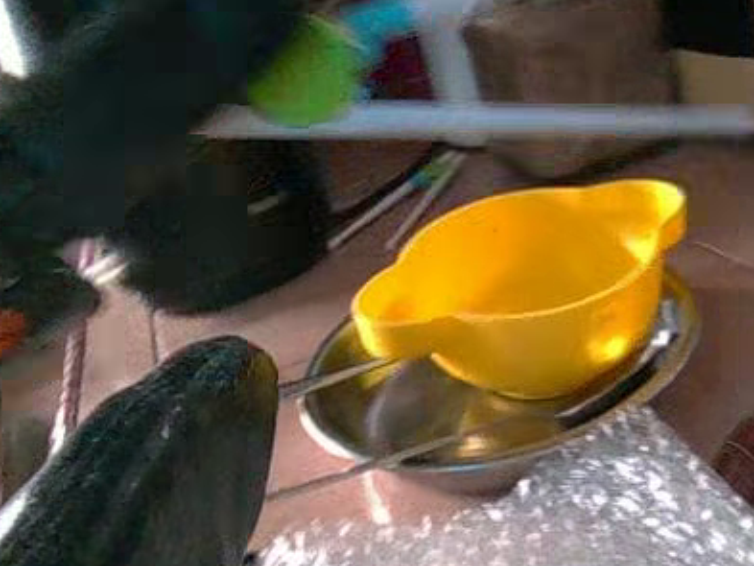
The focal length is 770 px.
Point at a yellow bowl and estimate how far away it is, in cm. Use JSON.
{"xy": [524, 290], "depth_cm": 35.1}
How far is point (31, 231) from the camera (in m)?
0.176
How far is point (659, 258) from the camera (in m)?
0.290
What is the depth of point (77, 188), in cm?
17.4
